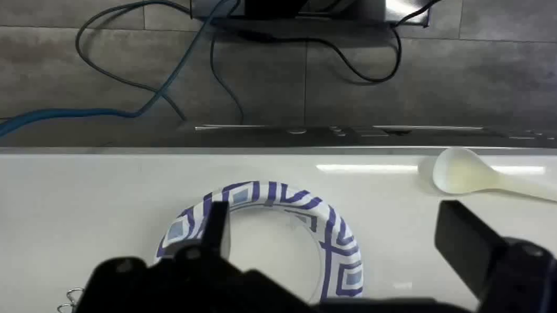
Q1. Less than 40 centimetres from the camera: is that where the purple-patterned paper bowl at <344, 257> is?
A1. Yes.

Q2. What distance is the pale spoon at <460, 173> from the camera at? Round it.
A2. About 31 centimetres.

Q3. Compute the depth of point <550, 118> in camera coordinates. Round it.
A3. About 130 centimetres.

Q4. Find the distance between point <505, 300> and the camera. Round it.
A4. About 9 centimetres.

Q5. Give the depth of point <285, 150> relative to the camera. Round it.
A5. About 30 centimetres.

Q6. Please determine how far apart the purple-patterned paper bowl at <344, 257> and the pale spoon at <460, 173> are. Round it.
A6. About 12 centimetres.

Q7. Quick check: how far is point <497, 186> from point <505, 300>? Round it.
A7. About 26 centimetres.

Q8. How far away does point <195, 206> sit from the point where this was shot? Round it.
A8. About 26 centimetres.

